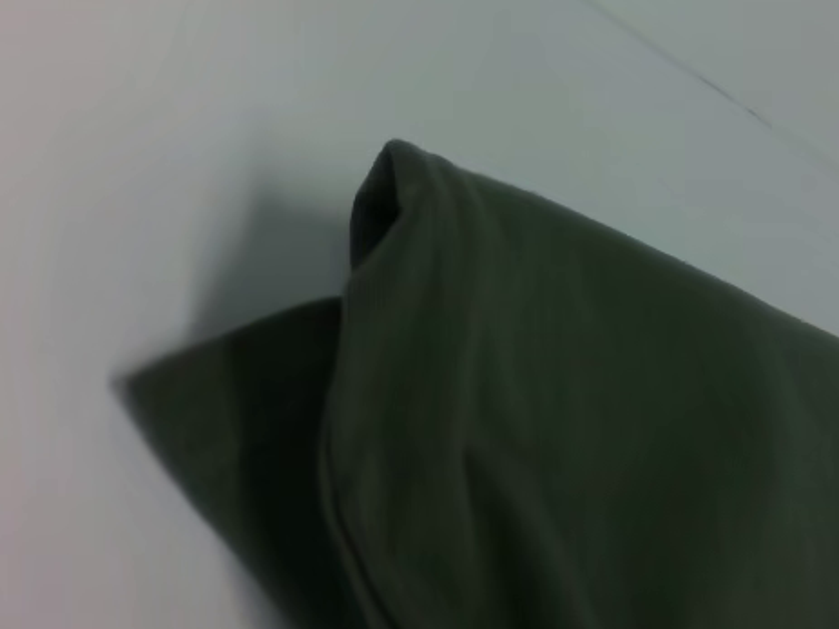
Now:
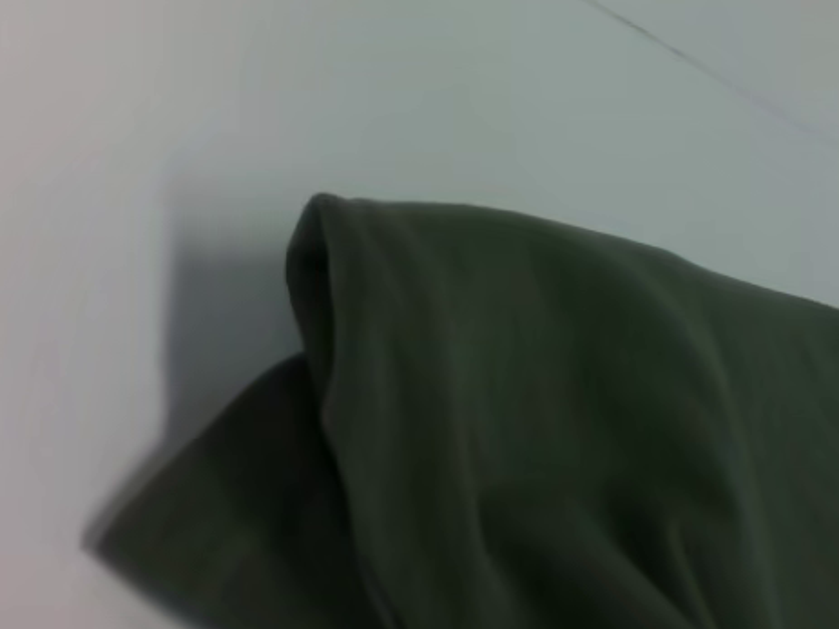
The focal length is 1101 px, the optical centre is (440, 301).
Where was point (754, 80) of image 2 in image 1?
[822, 144]
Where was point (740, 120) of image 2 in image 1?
[807, 181]
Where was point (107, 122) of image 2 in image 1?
[225, 137]
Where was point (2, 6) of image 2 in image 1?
[135, 21]
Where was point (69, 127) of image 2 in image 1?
[191, 139]
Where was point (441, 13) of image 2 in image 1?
[530, 57]
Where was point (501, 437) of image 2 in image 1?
[578, 471]
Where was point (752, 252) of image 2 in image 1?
[818, 311]
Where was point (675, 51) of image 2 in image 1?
[747, 110]
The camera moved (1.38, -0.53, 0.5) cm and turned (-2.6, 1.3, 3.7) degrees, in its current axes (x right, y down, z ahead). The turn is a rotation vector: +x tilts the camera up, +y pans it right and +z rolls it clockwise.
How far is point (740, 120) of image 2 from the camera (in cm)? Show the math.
Same point in image 1: (807, 181)
Lens distortion: small
Corrected for the turn = (807, 181) rotated by (2.6, -1.3, -3.7) degrees = (772, 109)
Shift in x = 772 - 740 = 32 px
Pixels from centre = 772 - 440 = 332 px
Depth = (focal length * move right - pixels from centre * move ahead) / shift = (1101 * 1.38 - 332 * 0.5) / 32 = (1519.38 - 166) / 32 = 1353.38 / 32 = 42.3 cm
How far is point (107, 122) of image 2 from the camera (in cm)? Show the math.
Same point in image 1: (225, 137)
Lens distortion: small
Corrected for the turn = (225, 137) rotated by (2.6, -1.3, -3.7) degrees = (185, 100)
Shift in x = 185 - 107 = 78 px
Pixels from centre = 185 - 440 = -255 px
Depth = (focal length * move right - pixels from centre * move ahead) / shift = (1101 * 1.38 - (-255) * 0.5) / 78 = (1519.38 - (-127.5)) / 78 = 1646.88 / 78 = 21.1 cm
